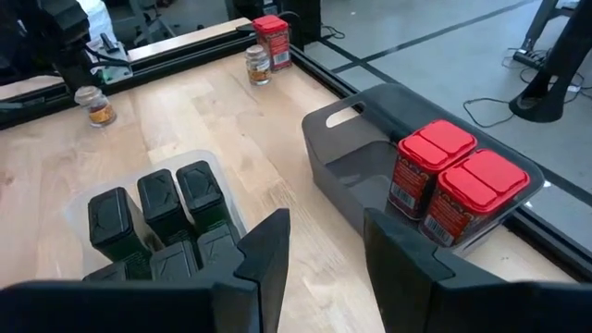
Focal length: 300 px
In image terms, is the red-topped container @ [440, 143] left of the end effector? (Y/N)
N.
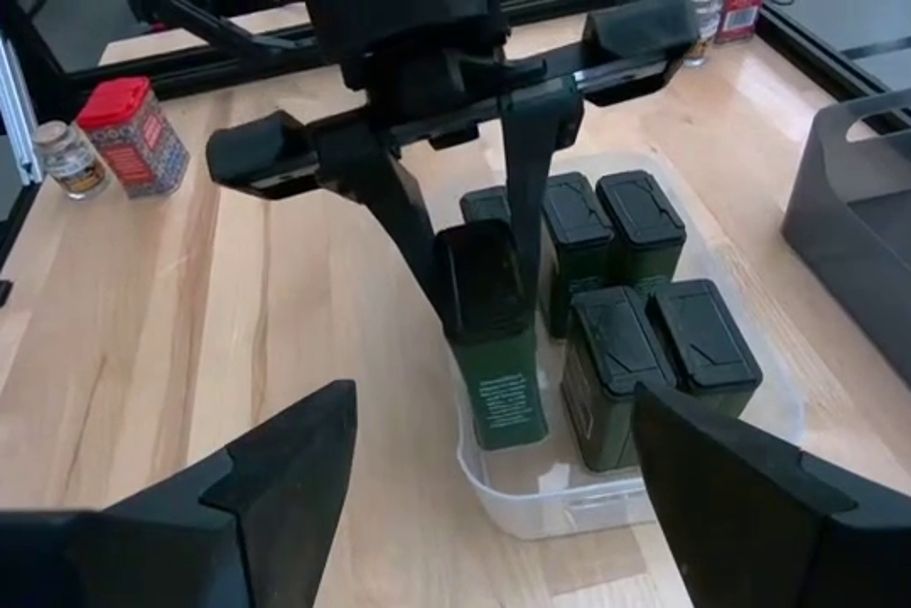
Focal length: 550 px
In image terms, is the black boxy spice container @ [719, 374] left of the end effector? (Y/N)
N.
